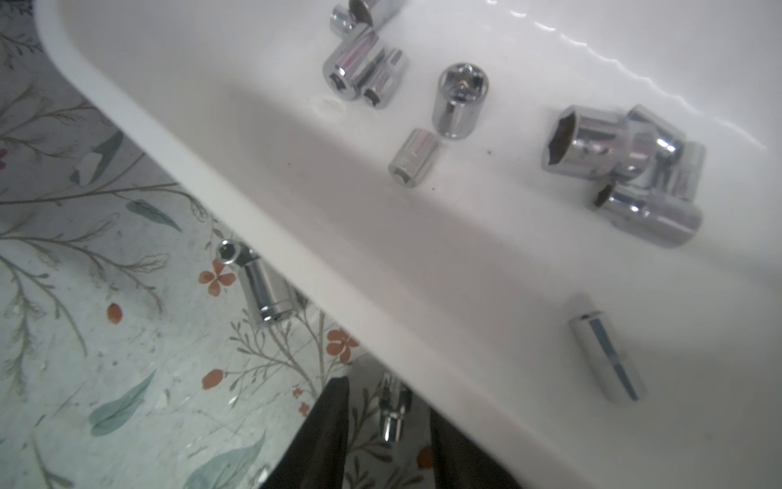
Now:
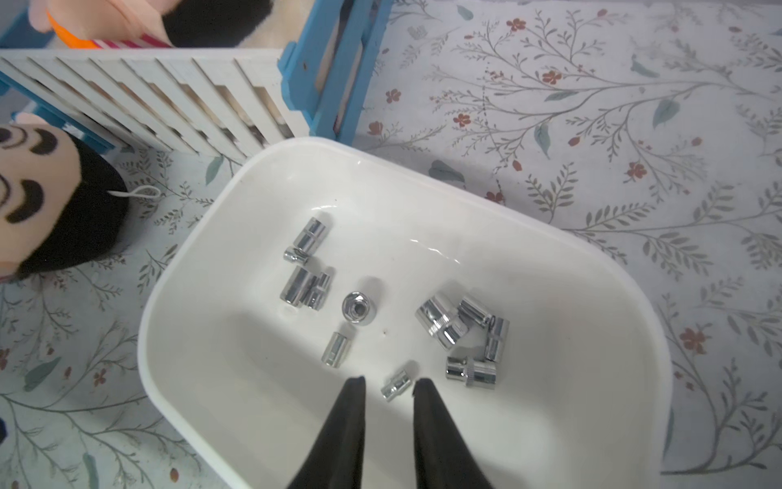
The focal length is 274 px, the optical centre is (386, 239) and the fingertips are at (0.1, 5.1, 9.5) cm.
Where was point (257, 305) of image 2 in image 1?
[279, 89]
